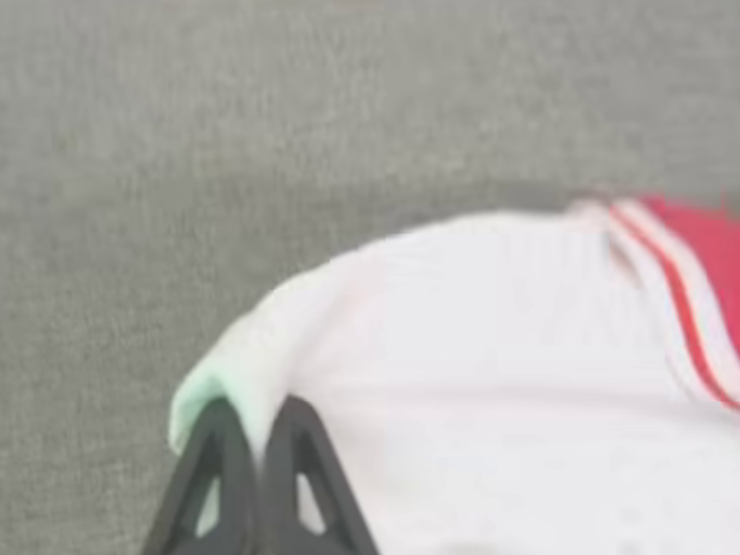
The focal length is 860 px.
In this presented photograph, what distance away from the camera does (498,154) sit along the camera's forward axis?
26.6 centimetres

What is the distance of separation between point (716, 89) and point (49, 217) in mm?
209

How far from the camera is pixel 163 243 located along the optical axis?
0.810 ft

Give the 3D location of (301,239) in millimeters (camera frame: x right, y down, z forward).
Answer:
(-20, -11, 249)

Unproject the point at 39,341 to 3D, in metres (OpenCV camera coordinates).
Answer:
(-0.094, 0.018, 0.234)

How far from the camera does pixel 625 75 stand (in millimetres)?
278

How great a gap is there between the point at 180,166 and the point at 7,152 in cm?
5.2

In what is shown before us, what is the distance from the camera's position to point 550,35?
10.97 inches

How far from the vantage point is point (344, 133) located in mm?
263

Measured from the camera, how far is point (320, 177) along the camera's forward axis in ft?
0.846

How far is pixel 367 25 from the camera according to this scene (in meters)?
0.271

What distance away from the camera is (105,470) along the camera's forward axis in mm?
225

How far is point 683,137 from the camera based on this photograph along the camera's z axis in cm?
27.6

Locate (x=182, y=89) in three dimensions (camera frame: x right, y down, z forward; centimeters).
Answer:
(-5.8, -5.8, 25.9)
